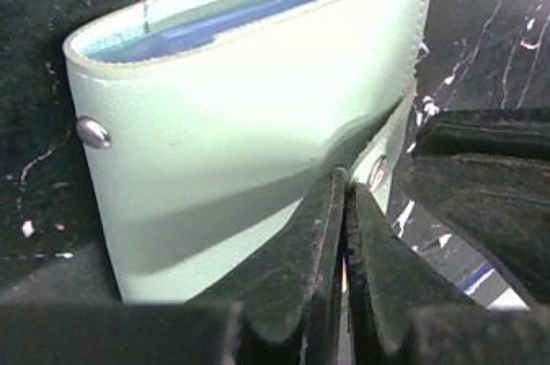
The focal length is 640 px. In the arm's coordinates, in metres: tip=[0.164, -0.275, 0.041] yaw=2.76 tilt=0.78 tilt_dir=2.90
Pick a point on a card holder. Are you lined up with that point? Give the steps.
Card holder: at (211, 129)
Spot straight below the gripper: (276, 135)
Offset right in the image ≈ -0.025 m
Offset up in the image ≈ 0.034 m
Image right, in the arm's axes = (cos(yaw), sin(yaw)) = (cos(2.76), sin(2.76)) = (-0.928, 0.372)
Image up, in the arm's axes = (-sin(yaw), cos(yaw)) = (-0.372, -0.928)
Move = offset right × image right + offset up × image up = -0.025 × (-0.928, 0.372) + 0.034 × (-0.372, -0.928) = (0.011, -0.041) m
Goal = tip + move = (0.164, -0.275) + (0.011, -0.041) = (0.175, -0.316) m
Length of the move = √(0.011² + (-0.041)²) = 0.042 m
Lined up (within 0.02 m)? 0.042 ≥ 0.02, so no
